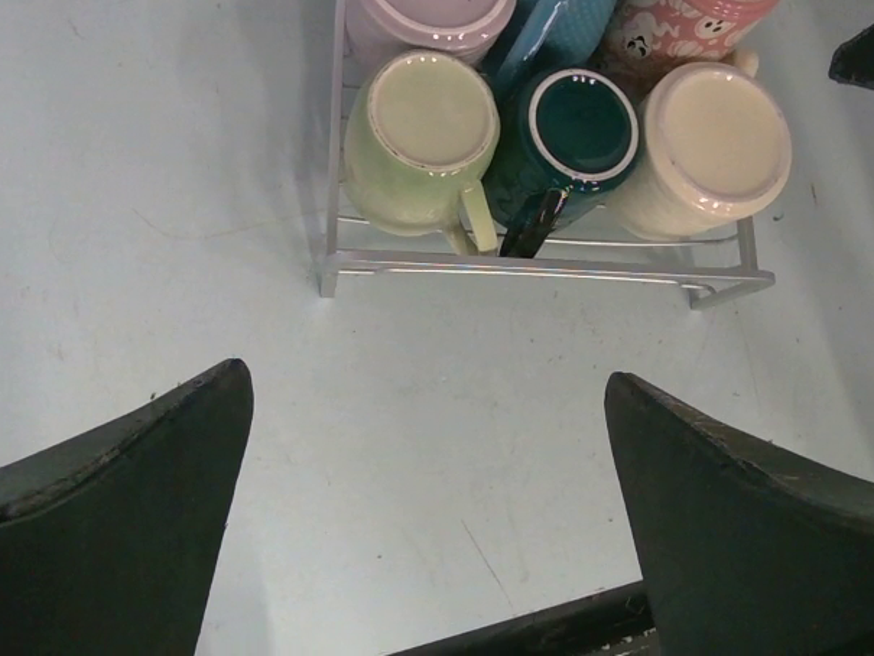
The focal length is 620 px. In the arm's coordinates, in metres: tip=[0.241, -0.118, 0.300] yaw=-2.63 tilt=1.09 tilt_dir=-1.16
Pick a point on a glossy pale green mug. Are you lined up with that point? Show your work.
Glossy pale green mug: at (425, 120)
Going straight down, the gripper lands at: (348, 419)
Offset right in the image ≈ 0.029 m
Offset up in the image ≈ 0.157 m
Image right, in the arm's axes = (cos(yaw), sin(yaw)) = (cos(-2.63), sin(-2.63)) = (-0.872, -0.490)
Image up, in the arm's axes = (-sin(yaw), cos(yaw)) = (0.490, -0.872)
Move = offset right × image right + offset up × image up = 0.029 × (-0.872, -0.490) + 0.157 × (0.490, -0.872) = (0.052, -0.151) m
Target = tip + move = (0.241, -0.118) + (0.052, -0.151) = (0.293, -0.269) m
Distance to move = √(0.052² + (-0.151)²) = 0.160 m
Lined up (within 0.02 m)? 0.160 ≥ 0.02, so no
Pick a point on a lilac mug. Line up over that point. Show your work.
Lilac mug: at (438, 6)
Going straight down, the gripper lands at: (348, 419)
Offset right in the image ≈ 0.037 m
Offset up in the image ≈ 0.231 m
Image right, in the arm's axes = (cos(yaw), sin(yaw)) = (cos(-2.63), sin(-2.63)) = (-0.872, -0.490)
Image up, in the arm's axes = (-sin(yaw), cos(yaw)) = (0.490, -0.872)
Move = offset right × image right + offset up × image up = 0.037 × (-0.872, -0.490) + 0.231 × (0.490, -0.872) = (0.081, -0.220) m
Target = tip + move = (0.241, -0.118) + (0.081, -0.220) = (0.322, -0.338) m
Distance to move = √(0.081² + (-0.220)²) = 0.234 m
Lined up before the move (within 0.02 m)? 0.234 ≥ 0.02, so no
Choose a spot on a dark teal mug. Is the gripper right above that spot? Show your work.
Dark teal mug: at (569, 129)
Going straight down, the gripper lands at: (348, 419)
Offset right in the image ≈ 0.115 m
Offset up in the image ≈ 0.162 m
Image right, in the arm's axes = (cos(yaw), sin(yaw)) = (cos(-2.63), sin(-2.63)) = (-0.872, -0.490)
Image up, in the arm's axes = (-sin(yaw), cos(yaw)) = (0.490, -0.872)
Move = offset right × image right + offset up × image up = 0.115 × (-0.872, -0.490) + 0.162 × (0.490, -0.872) = (-0.021, -0.198) m
Target = tip + move = (0.241, -0.118) + (-0.021, -0.198) = (0.220, -0.316) m
Distance to move = √((-0.021)² + (-0.198)²) = 0.199 m
Lined up (within 0.02 m)? 0.199 ≥ 0.02, so no
